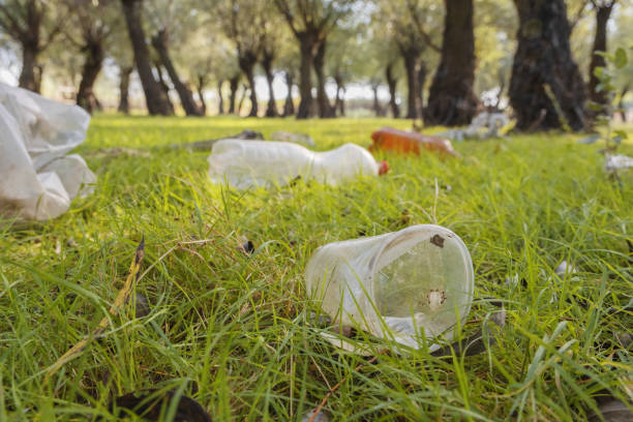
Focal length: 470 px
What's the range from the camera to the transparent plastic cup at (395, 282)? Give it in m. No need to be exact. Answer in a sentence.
The transparent plastic cup at (395, 282) is at a depth of 0.28 m.
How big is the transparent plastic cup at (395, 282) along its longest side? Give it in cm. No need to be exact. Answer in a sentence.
The physical length of the transparent plastic cup at (395, 282) comes to roughly 9 cm.
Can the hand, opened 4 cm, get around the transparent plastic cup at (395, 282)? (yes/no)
No
